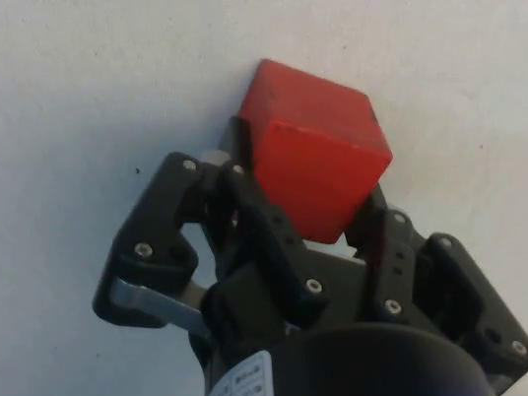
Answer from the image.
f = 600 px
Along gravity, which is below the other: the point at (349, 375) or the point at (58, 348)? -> The point at (58, 348).
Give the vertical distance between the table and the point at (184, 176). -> 75 mm.
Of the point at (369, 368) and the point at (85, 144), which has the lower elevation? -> The point at (85, 144).
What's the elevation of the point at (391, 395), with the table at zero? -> 172 mm.
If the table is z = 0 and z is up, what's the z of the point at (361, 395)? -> 172 mm.
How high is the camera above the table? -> 234 mm.
